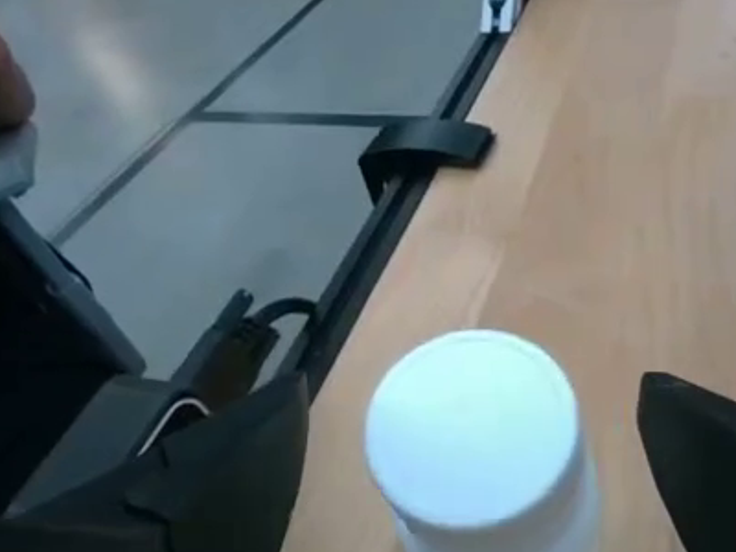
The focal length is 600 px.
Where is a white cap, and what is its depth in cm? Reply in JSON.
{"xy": [473, 446], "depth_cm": 9.1}
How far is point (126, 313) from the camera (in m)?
1.559
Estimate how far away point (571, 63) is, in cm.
31.0
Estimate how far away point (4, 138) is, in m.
0.642
